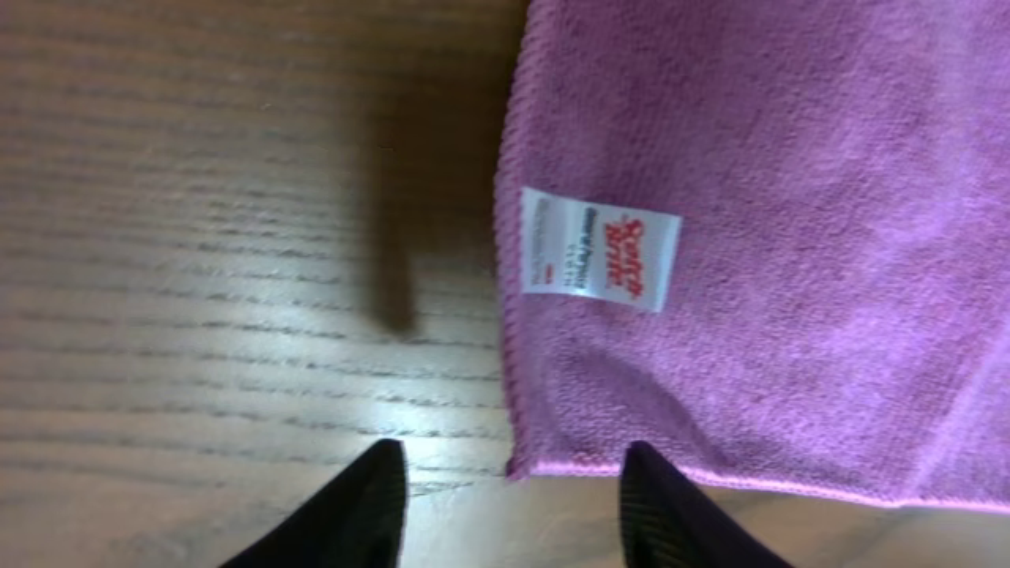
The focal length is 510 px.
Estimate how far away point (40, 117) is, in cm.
9.3
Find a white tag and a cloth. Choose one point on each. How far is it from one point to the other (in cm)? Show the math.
White tag: at (597, 246), depth ~ 10.9 cm
Cloth: at (794, 120), depth ~ 10.5 cm
Offset across the image ~ 4.8 cm
Depth offset = 10.9 - 10.5 = 0.4 cm
Total distance = sqrt(offset across the image**2 + depth offset**2) = sqrt(4.8**2 + 0.4**2) = 4.8 cm
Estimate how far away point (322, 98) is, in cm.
9.9
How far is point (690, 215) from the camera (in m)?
0.11
